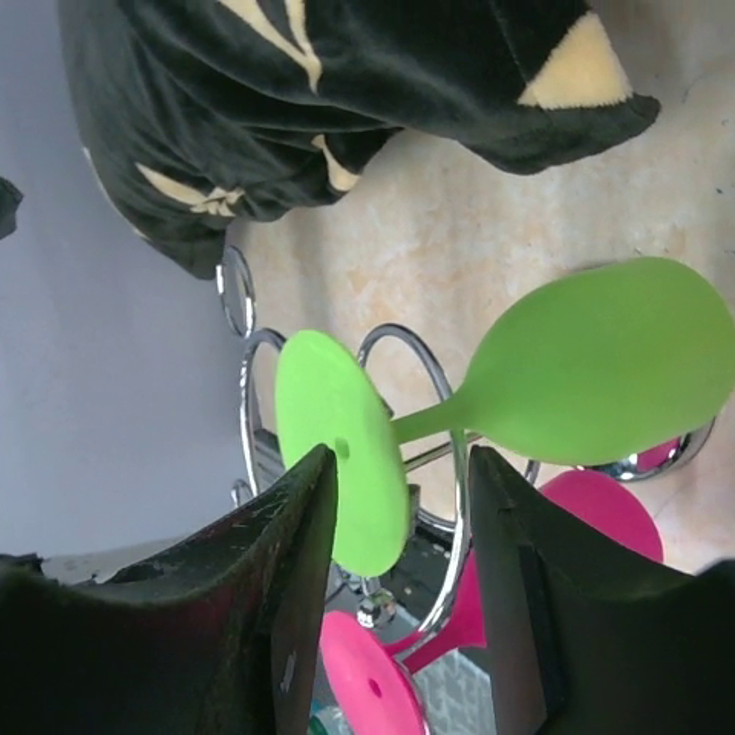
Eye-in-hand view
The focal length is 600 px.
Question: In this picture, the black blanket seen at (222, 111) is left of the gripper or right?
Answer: left

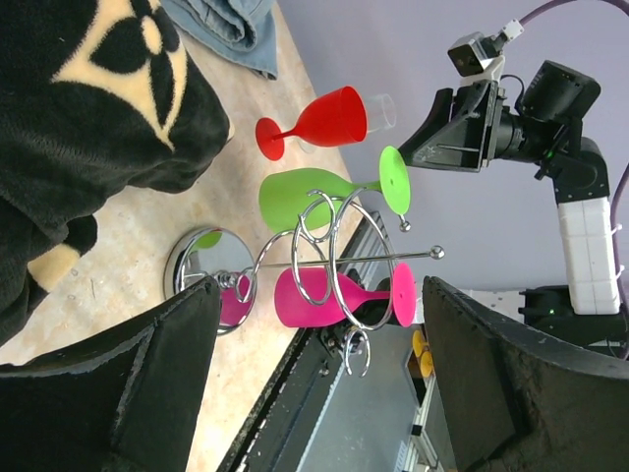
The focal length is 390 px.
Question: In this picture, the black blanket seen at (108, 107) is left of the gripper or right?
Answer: left

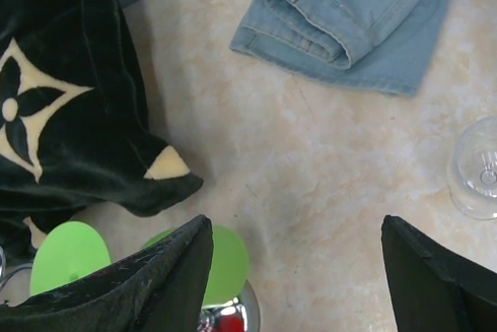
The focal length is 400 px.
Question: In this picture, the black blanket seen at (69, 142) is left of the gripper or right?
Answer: left

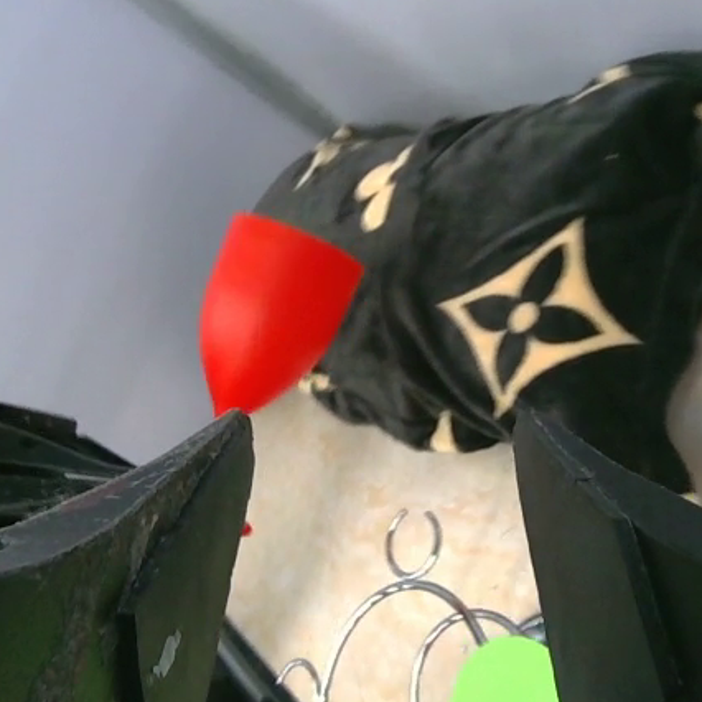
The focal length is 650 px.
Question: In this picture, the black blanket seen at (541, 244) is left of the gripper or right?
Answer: right

